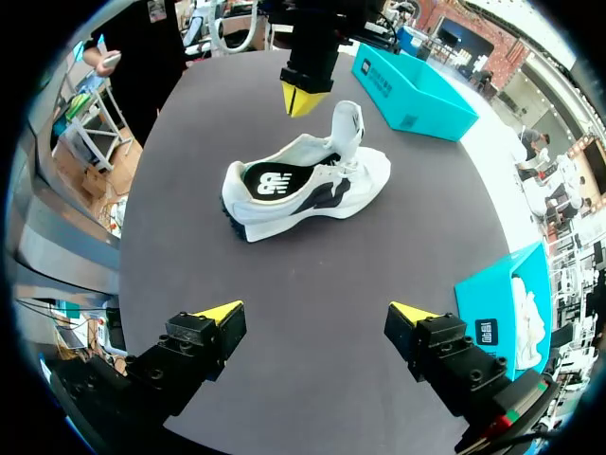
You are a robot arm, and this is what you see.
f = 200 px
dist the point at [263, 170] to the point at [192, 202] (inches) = 6
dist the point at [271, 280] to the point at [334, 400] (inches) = 9
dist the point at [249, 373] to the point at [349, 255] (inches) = 10
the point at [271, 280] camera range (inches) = 11
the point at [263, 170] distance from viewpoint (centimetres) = 24
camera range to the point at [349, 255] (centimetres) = 31
